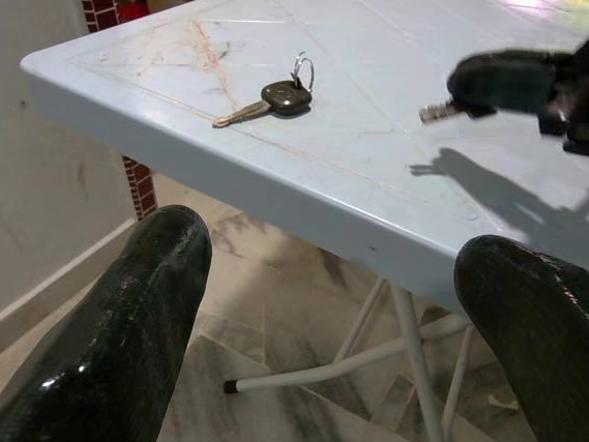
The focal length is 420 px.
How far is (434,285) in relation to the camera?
0.220 meters

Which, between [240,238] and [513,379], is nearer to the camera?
[513,379]

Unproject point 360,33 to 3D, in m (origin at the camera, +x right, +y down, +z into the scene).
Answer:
(0.070, -0.200, 0.445)

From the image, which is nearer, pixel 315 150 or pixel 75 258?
pixel 315 150

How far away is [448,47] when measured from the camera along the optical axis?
0.442 metres

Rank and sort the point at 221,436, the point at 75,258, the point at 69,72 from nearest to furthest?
the point at 69,72 → the point at 221,436 → the point at 75,258

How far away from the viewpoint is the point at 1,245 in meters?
0.853

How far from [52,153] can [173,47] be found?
62.2 cm

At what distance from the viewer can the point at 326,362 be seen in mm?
950

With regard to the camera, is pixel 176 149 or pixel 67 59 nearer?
pixel 176 149

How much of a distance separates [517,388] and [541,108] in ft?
0.521

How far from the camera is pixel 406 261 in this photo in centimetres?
22.5

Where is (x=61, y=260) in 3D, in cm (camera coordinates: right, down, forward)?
(-53.5, 9.0, 97.8)

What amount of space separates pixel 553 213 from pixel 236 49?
29.6 centimetres

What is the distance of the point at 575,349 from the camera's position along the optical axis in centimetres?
6.4

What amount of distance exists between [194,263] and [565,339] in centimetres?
7.0

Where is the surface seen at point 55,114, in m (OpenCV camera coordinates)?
(-0.189, -0.084, 0.336)

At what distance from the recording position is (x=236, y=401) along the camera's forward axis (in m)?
0.889

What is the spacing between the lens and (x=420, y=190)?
250 millimetres

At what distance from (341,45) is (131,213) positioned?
856mm

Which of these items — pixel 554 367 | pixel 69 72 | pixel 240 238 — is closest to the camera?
pixel 554 367

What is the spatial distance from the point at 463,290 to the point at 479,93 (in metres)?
0.143

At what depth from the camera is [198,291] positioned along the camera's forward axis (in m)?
0.094
